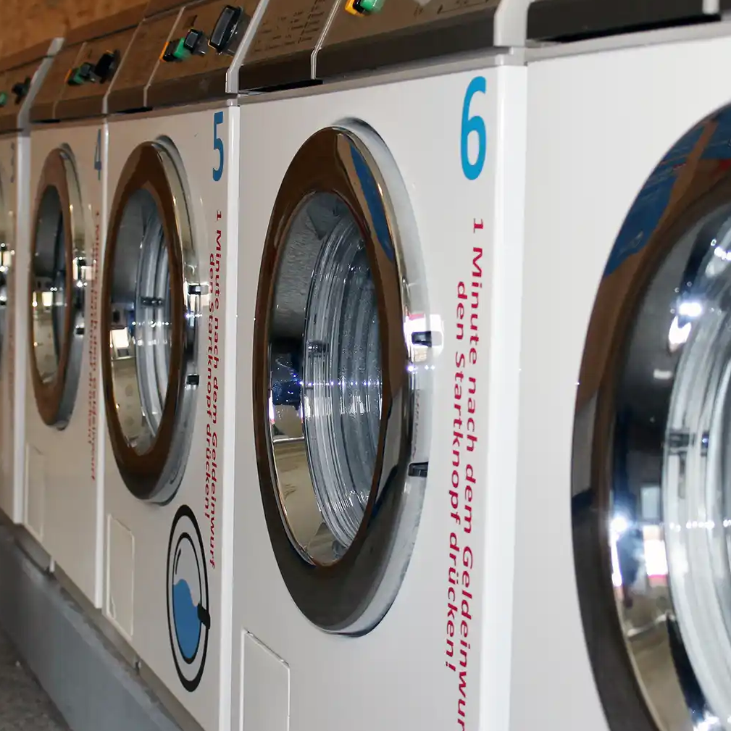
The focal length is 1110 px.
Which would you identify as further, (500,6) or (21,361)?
(21,361)

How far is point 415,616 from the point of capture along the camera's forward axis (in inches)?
40.7

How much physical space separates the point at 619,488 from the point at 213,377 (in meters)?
0.79

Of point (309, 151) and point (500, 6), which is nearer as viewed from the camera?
point (500, 6)

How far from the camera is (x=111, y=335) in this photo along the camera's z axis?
1.88 metres

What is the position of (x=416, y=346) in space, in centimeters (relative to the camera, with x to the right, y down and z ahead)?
(5, -2, 100)

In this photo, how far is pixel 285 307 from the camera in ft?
4.37

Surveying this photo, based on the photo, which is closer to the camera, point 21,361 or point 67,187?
point 67,187

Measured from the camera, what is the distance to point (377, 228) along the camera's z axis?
1040 millimetres

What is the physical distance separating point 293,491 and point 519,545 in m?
0.45

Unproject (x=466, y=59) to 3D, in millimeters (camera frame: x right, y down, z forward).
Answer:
(87, -263, 951)

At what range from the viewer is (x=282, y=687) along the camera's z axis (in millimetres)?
1316

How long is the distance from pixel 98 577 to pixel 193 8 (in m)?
0.99

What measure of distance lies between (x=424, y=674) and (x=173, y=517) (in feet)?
2.35

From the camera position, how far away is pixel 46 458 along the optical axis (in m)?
2.31

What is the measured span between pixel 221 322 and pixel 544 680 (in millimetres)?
733

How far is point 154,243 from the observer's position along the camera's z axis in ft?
6.13

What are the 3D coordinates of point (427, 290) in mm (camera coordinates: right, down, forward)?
(56, -68, 1002)

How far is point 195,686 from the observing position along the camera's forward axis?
5.18ft

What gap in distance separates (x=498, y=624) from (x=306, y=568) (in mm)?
331

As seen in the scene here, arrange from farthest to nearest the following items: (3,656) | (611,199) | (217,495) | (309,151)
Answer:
(3,656) → (217,495) → (309,151) → (611,199)

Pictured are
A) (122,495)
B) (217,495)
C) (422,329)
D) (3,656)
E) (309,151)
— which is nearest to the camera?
(422,329)

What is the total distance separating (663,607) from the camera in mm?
790
